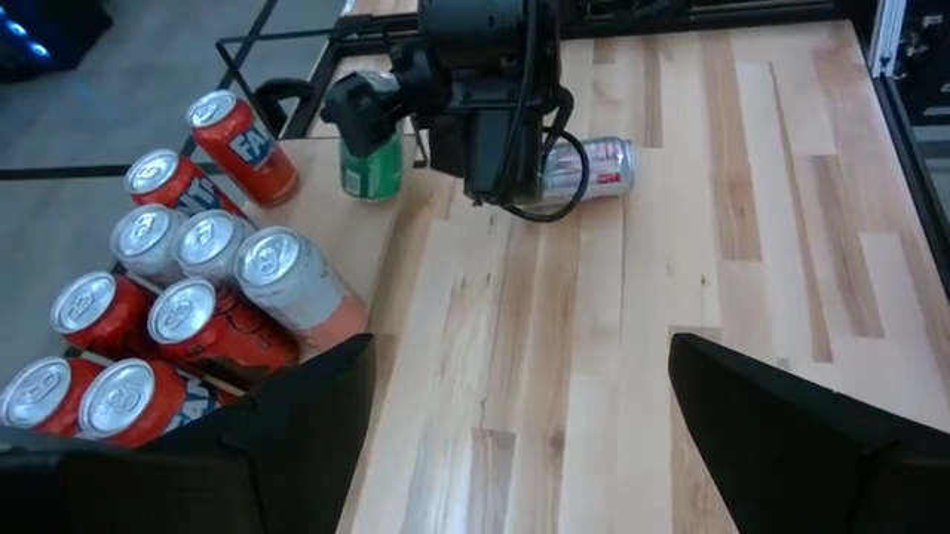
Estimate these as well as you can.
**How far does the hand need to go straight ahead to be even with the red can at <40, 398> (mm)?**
188

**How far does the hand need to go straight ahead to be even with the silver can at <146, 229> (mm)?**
298

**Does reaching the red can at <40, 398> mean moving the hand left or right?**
left

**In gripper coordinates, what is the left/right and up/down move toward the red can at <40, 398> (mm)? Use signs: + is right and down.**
-322, 145

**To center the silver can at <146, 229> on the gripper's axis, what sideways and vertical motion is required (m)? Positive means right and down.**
-0.297, 0.051

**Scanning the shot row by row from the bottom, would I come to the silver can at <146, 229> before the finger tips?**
no

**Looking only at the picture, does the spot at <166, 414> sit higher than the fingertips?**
no

